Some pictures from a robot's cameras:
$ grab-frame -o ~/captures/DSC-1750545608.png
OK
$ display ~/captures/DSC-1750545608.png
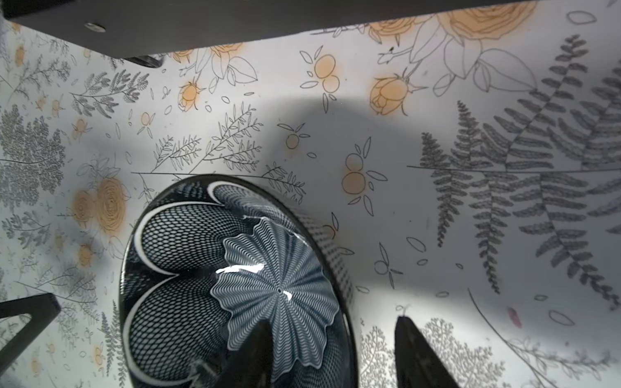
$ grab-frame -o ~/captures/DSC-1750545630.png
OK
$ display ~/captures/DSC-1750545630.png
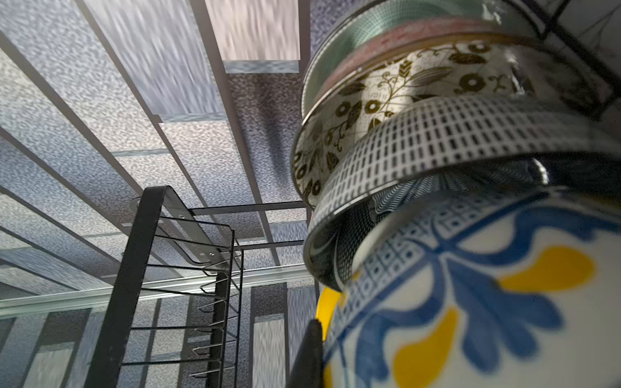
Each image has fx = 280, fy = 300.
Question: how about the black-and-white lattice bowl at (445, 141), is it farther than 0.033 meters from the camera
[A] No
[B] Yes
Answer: B

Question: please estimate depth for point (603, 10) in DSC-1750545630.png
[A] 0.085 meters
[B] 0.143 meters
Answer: A

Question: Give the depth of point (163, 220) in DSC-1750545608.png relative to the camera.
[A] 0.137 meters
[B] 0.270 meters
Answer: A

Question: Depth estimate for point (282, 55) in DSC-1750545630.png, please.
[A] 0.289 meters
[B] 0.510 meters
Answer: A

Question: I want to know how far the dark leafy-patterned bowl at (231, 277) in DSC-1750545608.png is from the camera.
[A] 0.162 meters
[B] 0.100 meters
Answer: A

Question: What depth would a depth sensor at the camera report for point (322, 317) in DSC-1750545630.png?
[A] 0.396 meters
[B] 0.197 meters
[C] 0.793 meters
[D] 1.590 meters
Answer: B

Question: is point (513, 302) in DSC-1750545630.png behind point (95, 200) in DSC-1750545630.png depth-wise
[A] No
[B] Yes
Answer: A

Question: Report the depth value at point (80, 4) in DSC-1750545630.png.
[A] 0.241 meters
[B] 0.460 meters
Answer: A

